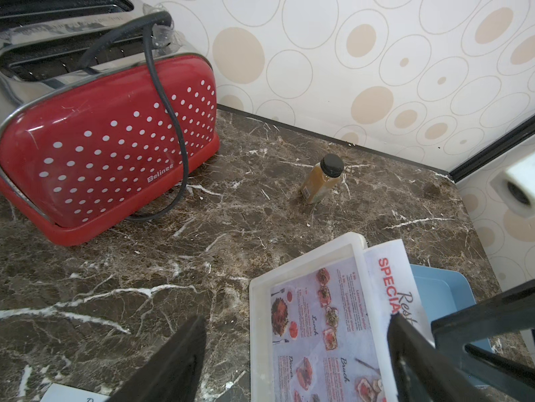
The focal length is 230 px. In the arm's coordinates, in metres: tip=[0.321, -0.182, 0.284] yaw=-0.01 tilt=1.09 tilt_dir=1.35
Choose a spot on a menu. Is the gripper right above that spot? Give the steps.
Menu: pixel (326, 362)
Where the gripper would land: (219, 347)
Offset right in the picture ≈ 0.079 m
Offset up in the picture ≈ -0.013 m
Picture right, in the arm's axes = (cos(yaw), sin(yaw)) = (cos(-0.01), sin(-0.01)) = (1.000, -0.010)
Picture up, in the arm's axes = (-sin(yaw), cos(yaw)) = (0.010, 1.000)
Move = offset right × picture right + offset up × picture up = 0.079 × (1.000, -0.010) + (-0.013) × (0.010, 1.000) = (0.079, -0.014) m
Goal = tip + move = (0.321, -0.182) + (0.079, -0.014) = (0.400, -0.196) m
Length of the move = √(0.079² + (-0.014)²) = 0.080 m
Lined up (within 0.02 m)? 0.080 ≥ 0.02, so no
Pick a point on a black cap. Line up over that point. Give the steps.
Black cap: pixel (330, 162)
Where the gripper would land: (219, 347)
Offset right in the picture ≈ 0.132 m
Offset up in the picture ≈ 0.263 m
Picture right, in the arm's axes = (cos(yaw), sin(yaw)) = (cos(-0.01), sin(-0.01)) = (1.000, -0.010)
Picture up, in the arm's axes = (-sin(yaw), cos(yaw)) = (0.010, 1.000)
Move = offset right × picture right + offset up × picture up = 0.132 × (1.000, -0.010) + 0.263 × (0.010, 1.000) = (0.135, 0.262) m
Goal = tip + move = (0.321, -0.182) + (0.135, 0.262) = (0.456, 0.080) m
Length of the move = √(0.135² + 0.262²) = 0.295 m
Lined up already (within 0.02 m)? 0.295 ≥ 0.02, so no
